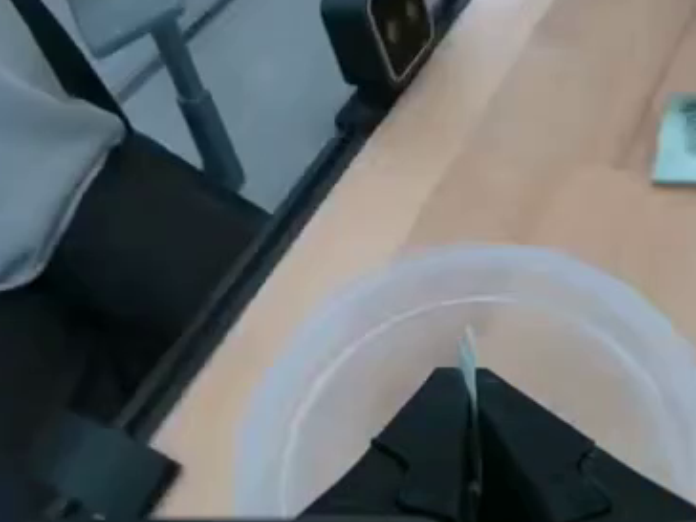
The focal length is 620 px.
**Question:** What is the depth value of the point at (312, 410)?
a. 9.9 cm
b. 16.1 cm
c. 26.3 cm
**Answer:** b. 16.1 cm

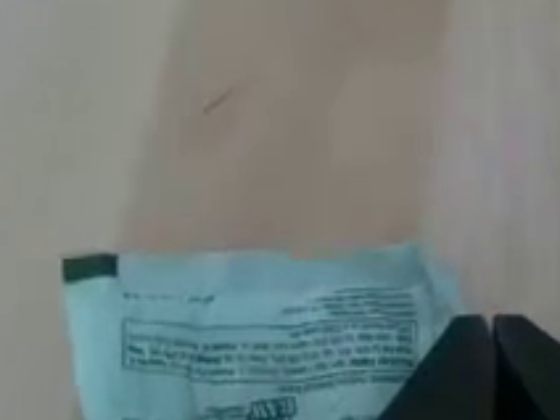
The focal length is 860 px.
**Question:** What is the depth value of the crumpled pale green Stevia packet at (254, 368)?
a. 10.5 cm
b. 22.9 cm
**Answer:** a. 10.5 cm

